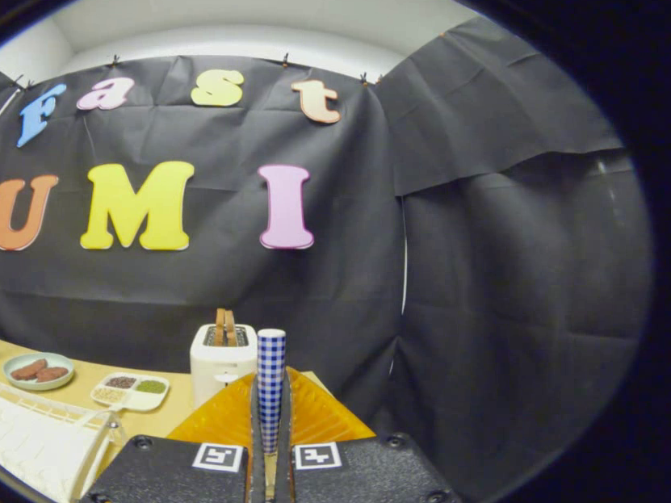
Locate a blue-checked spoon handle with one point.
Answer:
(270, 379)

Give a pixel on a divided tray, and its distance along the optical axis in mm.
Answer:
(131,391), 327 mm

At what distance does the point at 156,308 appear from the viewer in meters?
0.573

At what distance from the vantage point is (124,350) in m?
0.502

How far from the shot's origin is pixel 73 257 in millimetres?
457

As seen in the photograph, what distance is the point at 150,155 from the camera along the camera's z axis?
0.601 metres

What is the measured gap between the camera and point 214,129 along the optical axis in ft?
2.322

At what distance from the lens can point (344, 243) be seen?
86.8cm

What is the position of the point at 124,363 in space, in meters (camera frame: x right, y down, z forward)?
(-0.585, 0.370, 0.493)

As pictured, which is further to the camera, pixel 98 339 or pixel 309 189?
pixel 309 189

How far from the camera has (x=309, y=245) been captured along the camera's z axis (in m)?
0.807

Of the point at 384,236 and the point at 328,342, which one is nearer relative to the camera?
the point at 328,342

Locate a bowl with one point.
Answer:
(37, 370)

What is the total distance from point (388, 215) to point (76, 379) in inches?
43.60

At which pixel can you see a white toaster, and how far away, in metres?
[223, 363], 0.340 metres

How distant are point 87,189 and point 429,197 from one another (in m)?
1.101

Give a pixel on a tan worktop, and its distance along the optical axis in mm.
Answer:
[83,377], 305 mm

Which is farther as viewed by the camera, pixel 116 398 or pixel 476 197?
pixel 476 197

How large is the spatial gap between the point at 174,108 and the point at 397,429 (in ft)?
5.057

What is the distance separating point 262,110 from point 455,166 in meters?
0.695

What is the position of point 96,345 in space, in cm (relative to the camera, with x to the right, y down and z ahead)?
(-66.7, 30.4, 45.7)

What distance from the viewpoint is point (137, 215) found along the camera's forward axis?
575 millimetres

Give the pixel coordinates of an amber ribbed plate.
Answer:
[312,418]
